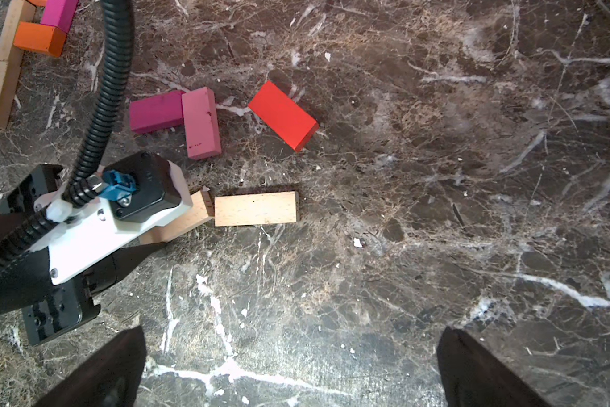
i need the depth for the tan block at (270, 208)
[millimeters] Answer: 258mm
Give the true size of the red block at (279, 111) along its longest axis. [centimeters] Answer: 6.3cm
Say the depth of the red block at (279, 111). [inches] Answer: 10.5in
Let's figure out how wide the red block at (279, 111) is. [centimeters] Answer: 2.9cm
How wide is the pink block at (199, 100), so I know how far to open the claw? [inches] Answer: 1.3in
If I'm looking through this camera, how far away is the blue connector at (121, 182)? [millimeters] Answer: 161mm
